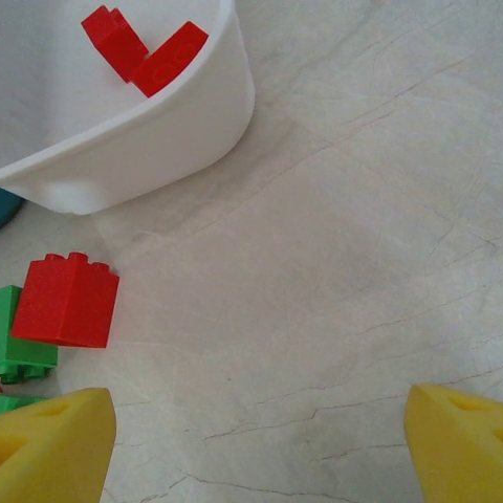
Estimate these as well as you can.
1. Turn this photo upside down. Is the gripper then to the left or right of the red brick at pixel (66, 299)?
Left.
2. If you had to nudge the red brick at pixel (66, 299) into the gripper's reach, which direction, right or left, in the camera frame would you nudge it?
Right.
